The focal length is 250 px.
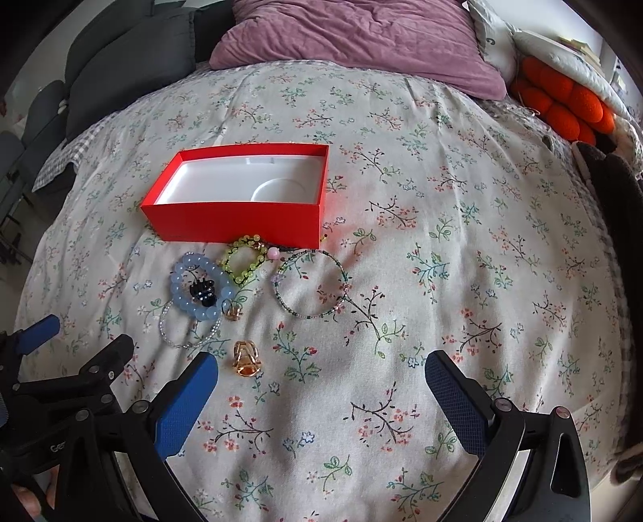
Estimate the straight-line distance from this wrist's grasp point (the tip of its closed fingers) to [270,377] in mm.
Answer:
77

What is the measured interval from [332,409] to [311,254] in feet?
0.44

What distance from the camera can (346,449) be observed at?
151mm

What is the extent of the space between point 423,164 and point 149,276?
0.36 meters

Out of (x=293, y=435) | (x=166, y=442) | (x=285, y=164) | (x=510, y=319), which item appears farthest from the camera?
(x=285, y=164)

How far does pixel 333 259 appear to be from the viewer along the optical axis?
0.732 ft

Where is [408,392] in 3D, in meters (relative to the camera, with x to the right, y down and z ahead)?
(0.065, 0.084, 0.168)

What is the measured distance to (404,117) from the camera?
1.051 ft

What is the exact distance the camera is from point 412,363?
0.586 feet

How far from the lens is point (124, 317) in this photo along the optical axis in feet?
0.63

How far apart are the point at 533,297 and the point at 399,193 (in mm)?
195

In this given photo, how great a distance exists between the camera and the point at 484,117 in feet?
1.11

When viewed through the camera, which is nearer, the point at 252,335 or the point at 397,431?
the point at 397,431

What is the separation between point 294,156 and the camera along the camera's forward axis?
0.23 metres

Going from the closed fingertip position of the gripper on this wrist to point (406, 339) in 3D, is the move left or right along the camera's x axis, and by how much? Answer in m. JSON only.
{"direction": "right", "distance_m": 0.067}

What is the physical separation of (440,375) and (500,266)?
195 millimetres

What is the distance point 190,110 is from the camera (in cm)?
33.2

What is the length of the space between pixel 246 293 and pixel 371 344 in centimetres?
11.5

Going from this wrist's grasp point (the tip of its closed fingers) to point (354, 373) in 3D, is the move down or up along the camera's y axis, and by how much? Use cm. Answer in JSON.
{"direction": "down", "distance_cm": 3.2}

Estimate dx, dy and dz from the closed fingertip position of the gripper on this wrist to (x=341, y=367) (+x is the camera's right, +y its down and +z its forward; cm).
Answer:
(1.3, 2.7, 5.0)

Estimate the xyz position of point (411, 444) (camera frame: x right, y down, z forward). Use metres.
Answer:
(0.067, 0.124, 0.151)

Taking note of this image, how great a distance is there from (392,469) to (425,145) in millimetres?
386

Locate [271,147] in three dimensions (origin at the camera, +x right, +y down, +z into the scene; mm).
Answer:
(-53, -141, 227)

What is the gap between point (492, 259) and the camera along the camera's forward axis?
22.1 cm

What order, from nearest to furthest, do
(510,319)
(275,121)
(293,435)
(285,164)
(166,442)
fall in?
(166,442) < (293,435) < (510,319) < (285,164) < (275,121)

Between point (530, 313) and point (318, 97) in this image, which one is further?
point (318, 97)

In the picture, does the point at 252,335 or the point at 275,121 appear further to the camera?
the point at 275,121
